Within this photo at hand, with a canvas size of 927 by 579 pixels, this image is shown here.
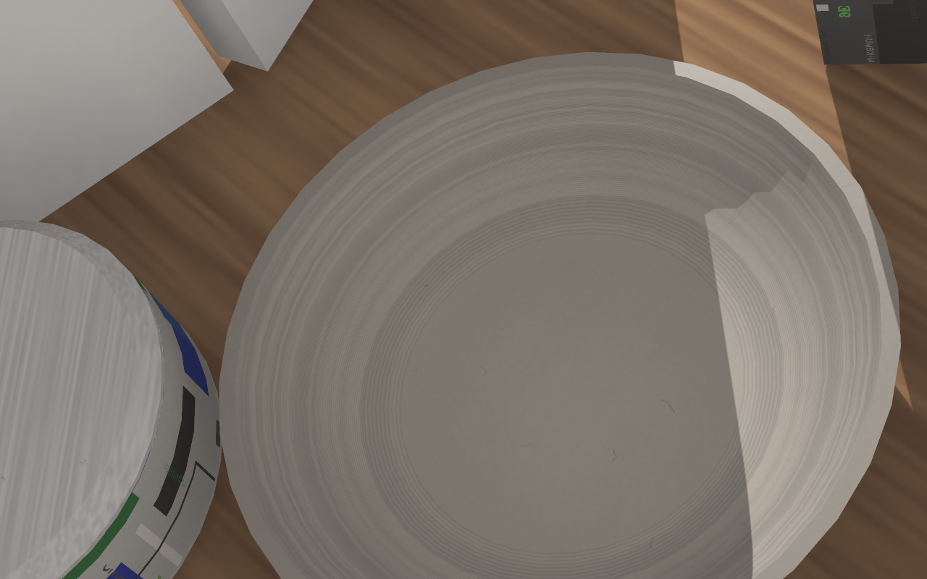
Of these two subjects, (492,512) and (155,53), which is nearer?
(492,512)

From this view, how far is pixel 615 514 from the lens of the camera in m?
0.295

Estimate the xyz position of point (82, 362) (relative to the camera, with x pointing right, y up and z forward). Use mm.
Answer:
(-68, -13, 304)

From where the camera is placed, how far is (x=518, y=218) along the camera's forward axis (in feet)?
1.075

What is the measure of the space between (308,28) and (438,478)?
0.117m

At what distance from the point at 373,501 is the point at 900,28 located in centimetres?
13.1

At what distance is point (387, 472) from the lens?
31.0 cm

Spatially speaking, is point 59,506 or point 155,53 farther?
point 155,53

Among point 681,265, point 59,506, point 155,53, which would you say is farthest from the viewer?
point 155,53

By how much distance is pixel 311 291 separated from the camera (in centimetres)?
32.1

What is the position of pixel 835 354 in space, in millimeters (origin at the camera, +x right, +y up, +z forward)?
(63, -11, 287)

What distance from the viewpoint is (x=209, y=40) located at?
0.369 metres

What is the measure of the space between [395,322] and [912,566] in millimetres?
105

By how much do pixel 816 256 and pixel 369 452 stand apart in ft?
0.289

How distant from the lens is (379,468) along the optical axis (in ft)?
1.018

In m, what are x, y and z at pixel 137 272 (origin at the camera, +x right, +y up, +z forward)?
(-0.068, 0.004, 0.355)

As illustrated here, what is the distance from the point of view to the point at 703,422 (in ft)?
0.978

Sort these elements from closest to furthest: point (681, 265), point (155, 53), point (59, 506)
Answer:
point (59, 506) < point (681, 265) < point (155, 53)

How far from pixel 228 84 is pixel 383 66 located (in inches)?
1.37

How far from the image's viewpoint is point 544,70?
0.320m

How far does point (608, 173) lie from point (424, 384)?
5.3 cm

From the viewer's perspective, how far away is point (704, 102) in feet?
1.017
